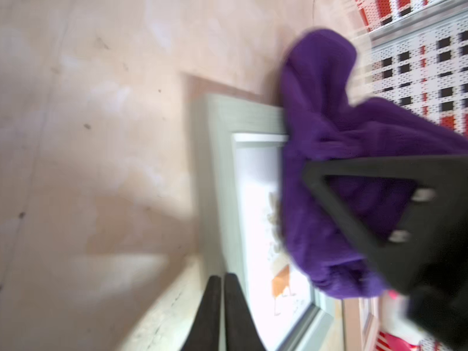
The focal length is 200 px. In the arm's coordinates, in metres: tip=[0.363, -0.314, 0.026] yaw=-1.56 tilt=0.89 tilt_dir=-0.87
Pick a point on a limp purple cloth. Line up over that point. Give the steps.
Limp purple cloth: pixel (333, 129)
Where the gripper would land: (198, 273)
Error right in the image: about 0.074 m
Error up in the image: about 0.079 m
Image right, in the arm's axes = (cos(yaw), sin(yaw)) = (cos(-1.56), sin(-1.56)) = (0.011, -1.000)
Image up, in the arm's axes = (-sin(yaw), cos(yaw)) = (1.000, 0.011)
Move = error right * image right + error up * image up = 0.074 * (0.011, -1.000) + 0.079 * (1.000, 0.011) = (0.080, -0.073) m
Target = tip + move = (0.363, -0.314) + (0.080, -0.073) = (0.443, -0.387) m
Length of the move = sqrt(0.080^2 + (-0.073)^2) = 0.108 m
Lined up to begin with (within 0.02 m)? 0.108 >= 0.02, so no
